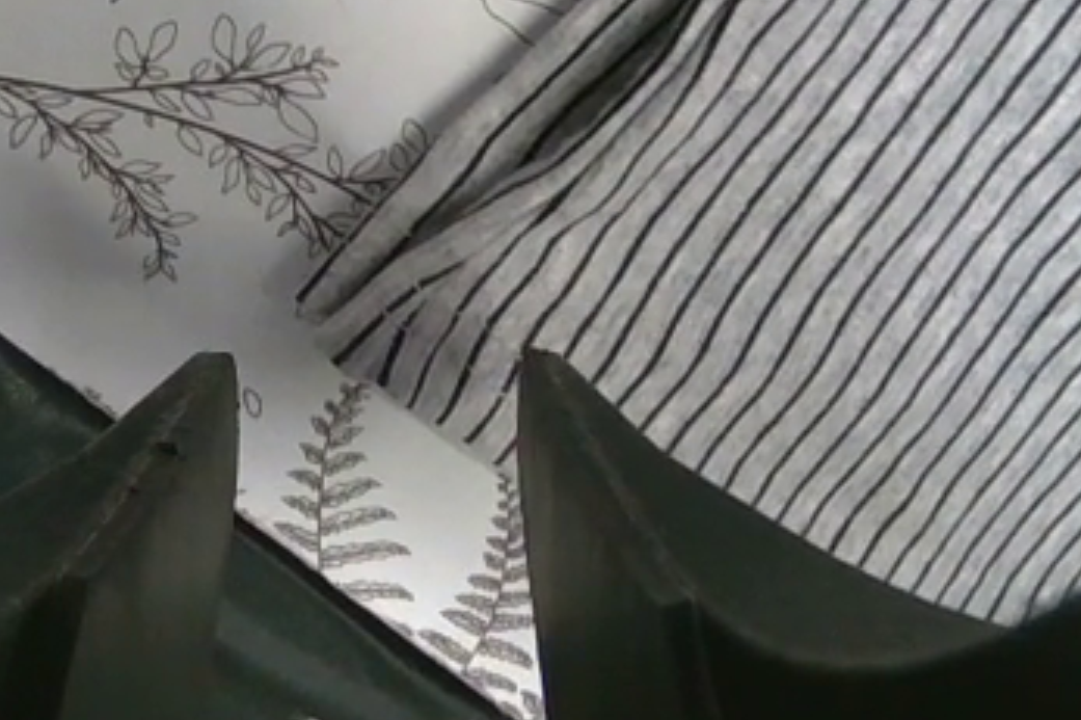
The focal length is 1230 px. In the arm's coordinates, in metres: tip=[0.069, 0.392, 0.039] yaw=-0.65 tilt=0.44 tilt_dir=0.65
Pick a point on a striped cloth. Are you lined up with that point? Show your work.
Striped cloth: at (936, 188)
Where the gripper would land: (357, 292)
Error right in the image ≈ 0.084 m
Error up in the image ≈ 0.010 m
Image right, in the arm's axes = (cos(yaw), sin(yaw)) = (cos(-0.65), sin(-0.65)) = (0.796, -0.605)
Image up, in the arm's axes = (-sin(yaw), cos(yaw)) = (0.605, 0.796)
Move = error right · image right + error up · image up = 0.084 · (0.796, -0.605) + 0.010 · (0.605, 0.796) = (0.073, -0.043) m
Goal = tip + move = (0.069, 0.392) + (0.073, -0.043) = (0.142, 0.349) m
Distance to move = √(0.073² + (-0.043)²) = 0.085 m
Lined up (within 0.02 m)? 0.085 ≥ 0.02, so no
